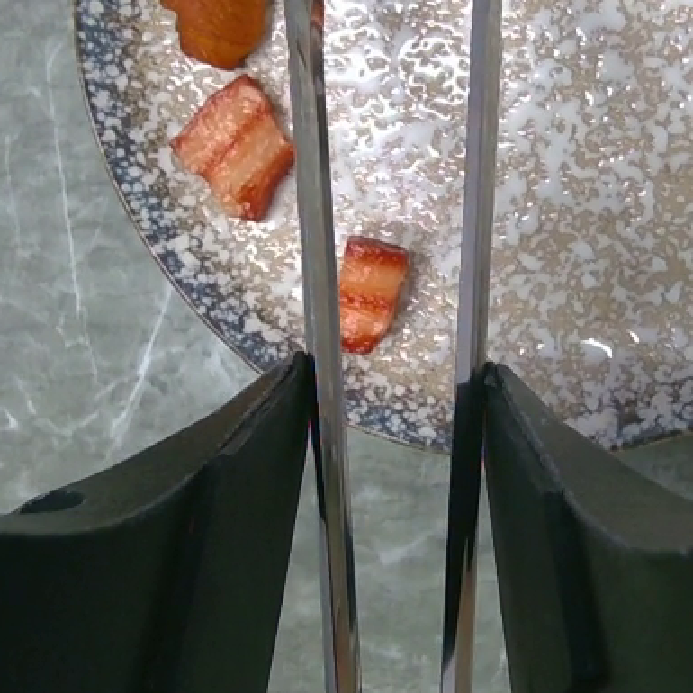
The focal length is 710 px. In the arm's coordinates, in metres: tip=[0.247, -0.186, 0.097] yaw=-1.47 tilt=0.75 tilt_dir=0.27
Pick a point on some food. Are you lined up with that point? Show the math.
Food: pixel (373, 274)
Going straight down, the gripper lands at: (446, 313)
Error right in the picture ≈ -0.021 m
Error up in the picture ≈ 0.014 m
Picture right, in the arm's axes = (cos(yaw), sin(yaw)) = (cos(-1.47), sin(-1.47)) = (0.101, -0.995)
Picture up, in the arm's axes = (-sin(yaw), cos(yaw)) = (0.995, 0.101)
Move = error right × picture right + error up × picture up = -0.021 × (0.101, -0.995) + 0.014 × (0.995, 0.101) = (0.012, 0.022) m
Target = tip + move = (0.247, -0.186) + (0.012, 0.022) = (0.259, -0.164) m
Length of the move = √(0.012² + 0.022²) = 0.025 m
Lined up (within 0.02 m)? 0.025 ≥ 0.02, so no
